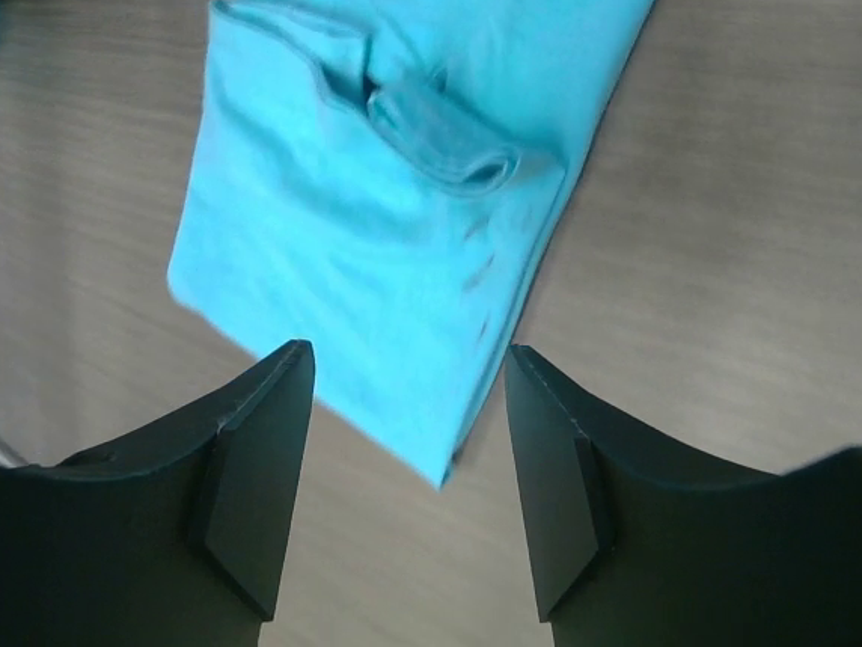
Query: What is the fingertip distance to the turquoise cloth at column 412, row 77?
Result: Distance is 15.0 cm.
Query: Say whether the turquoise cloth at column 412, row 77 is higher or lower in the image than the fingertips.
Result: The turquoise cloth at column 412, row 77 is higher in the image.
